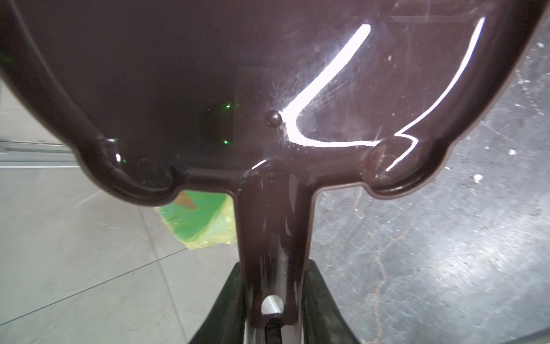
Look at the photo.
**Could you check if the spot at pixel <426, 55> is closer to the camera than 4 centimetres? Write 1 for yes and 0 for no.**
0

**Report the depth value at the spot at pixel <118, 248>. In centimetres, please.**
Roughly 41.5 centimetres from the viewpoint.

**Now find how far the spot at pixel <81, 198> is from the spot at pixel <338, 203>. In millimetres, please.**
I'd say 562 millimetres.

